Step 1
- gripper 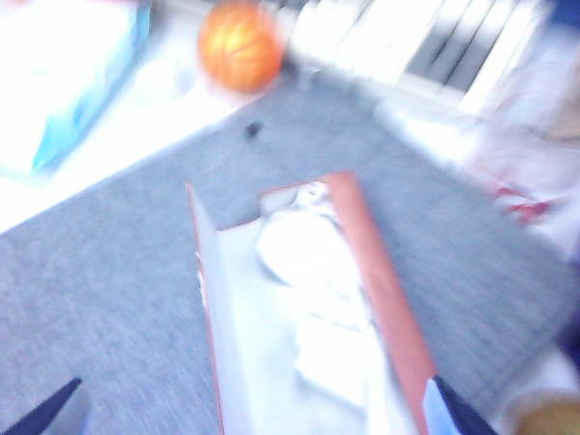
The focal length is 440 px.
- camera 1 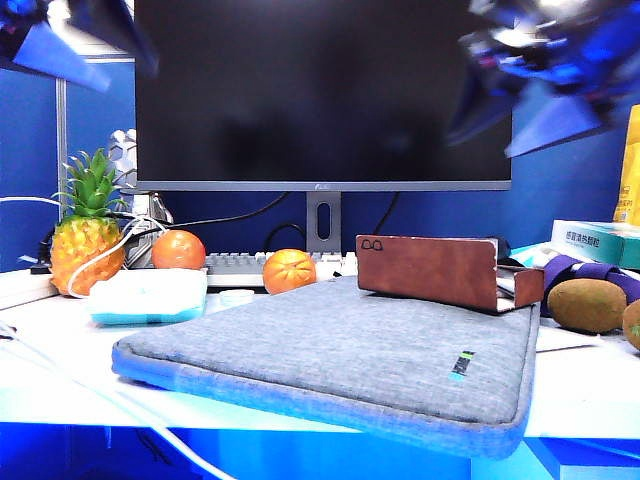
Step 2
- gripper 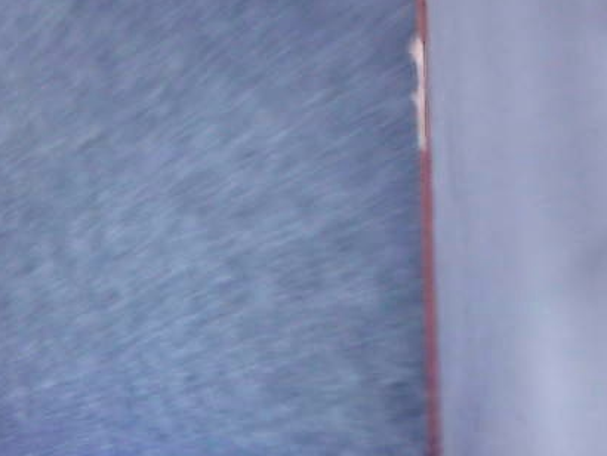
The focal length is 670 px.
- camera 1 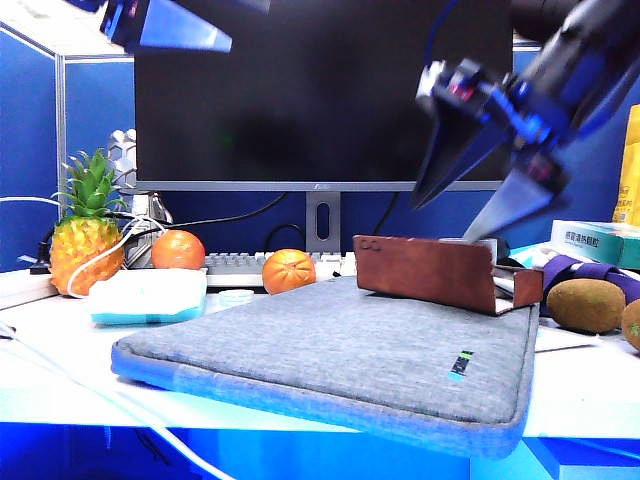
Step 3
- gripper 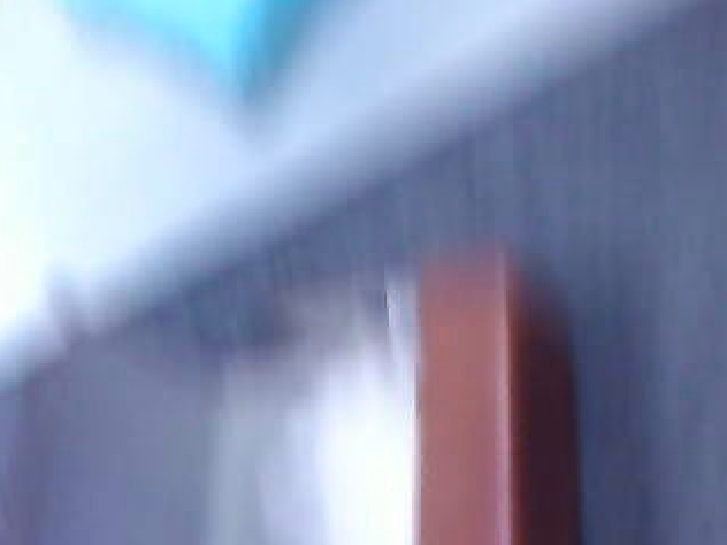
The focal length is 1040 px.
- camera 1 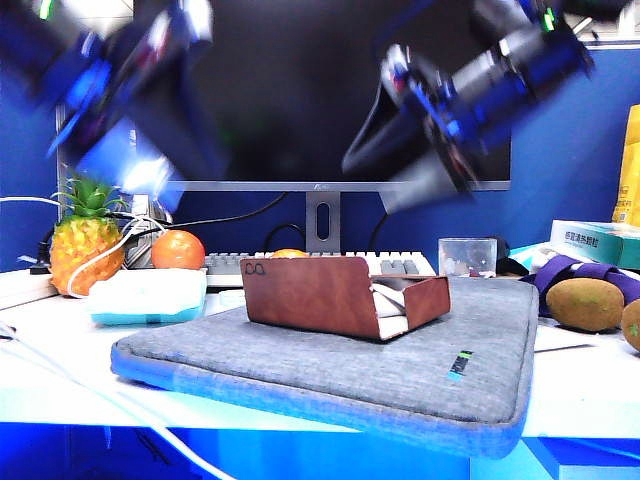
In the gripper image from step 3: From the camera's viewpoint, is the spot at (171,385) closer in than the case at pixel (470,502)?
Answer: no
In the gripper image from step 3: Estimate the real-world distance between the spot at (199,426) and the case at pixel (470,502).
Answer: Somewhere around 9.8 cm.
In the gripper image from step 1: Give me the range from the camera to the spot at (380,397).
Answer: Somewhere near 22.2 cm.
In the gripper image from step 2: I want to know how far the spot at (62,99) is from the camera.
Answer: 22.4 cm.
